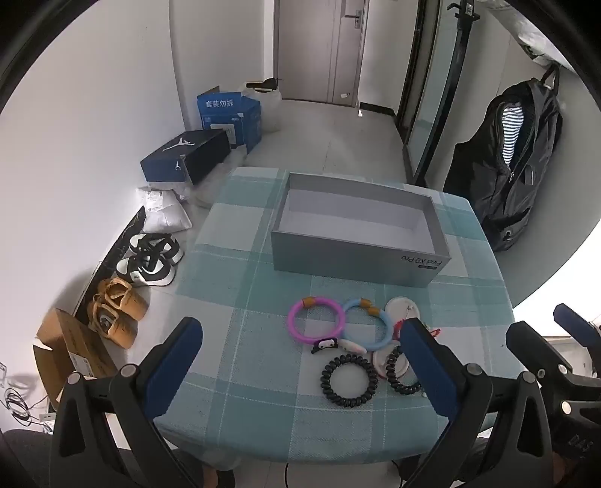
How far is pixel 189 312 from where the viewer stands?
21.6 cm

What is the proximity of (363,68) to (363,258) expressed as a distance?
2274 millimetres

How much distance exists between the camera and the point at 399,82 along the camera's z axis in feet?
5.183

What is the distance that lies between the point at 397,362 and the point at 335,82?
237.5 centimetres

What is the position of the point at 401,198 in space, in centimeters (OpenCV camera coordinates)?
(12.6, -7.2, 26.2)

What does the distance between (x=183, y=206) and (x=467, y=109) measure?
1236 millimetres

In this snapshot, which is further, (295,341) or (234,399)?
(295,341)

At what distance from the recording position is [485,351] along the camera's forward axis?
19.3cm

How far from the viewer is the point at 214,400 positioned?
167 millimetres

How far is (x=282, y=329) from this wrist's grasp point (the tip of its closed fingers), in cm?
9.3

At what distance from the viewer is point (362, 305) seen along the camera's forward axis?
0.227 meters

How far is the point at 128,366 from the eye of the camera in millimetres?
60

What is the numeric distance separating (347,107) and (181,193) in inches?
73.35

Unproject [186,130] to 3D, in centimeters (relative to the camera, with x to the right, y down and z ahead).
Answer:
(-61.1, -67.3, 99.5)

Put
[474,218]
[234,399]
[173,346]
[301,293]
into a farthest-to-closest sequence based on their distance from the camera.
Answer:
[474,218], [301,293], [234,399], [173,346]

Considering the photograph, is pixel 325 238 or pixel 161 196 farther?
pixel 161 196

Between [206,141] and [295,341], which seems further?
[206,141]

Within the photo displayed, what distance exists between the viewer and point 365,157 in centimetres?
125.8

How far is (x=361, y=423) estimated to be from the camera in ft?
0.530

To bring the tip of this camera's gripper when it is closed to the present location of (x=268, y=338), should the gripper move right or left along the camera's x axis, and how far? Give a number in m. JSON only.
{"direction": "left", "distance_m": 0.030}

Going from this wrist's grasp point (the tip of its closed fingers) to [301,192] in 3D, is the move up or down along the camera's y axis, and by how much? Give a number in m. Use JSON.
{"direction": "up", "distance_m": 0.113}

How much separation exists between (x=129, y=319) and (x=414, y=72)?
2.351 m

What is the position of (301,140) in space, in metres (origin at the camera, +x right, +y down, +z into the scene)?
(0.009, -0.742, 1.349)

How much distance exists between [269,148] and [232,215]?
1.130 m

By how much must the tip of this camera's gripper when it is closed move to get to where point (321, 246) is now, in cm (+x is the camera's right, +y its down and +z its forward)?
(2.0, -4.4, 7.9)

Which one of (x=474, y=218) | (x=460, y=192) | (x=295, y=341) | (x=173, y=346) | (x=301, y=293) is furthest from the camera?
(x=460, y=192)

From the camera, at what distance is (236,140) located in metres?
1.134
